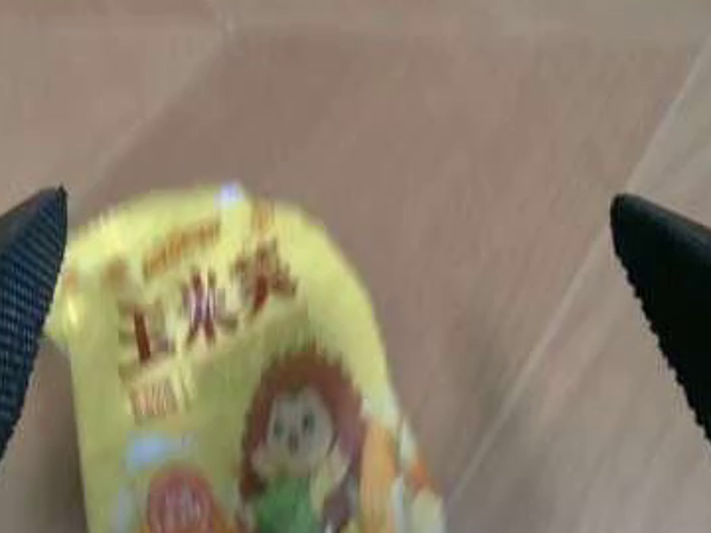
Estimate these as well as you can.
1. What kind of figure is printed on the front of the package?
A cartoon character with brown hair
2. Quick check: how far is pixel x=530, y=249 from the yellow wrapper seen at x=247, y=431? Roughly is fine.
12 centimeters
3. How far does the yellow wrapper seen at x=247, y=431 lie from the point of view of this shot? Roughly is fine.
19 centimeters
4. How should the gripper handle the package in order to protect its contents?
Grasp it gently, without squeezing hard
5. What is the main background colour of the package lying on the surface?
Yellow
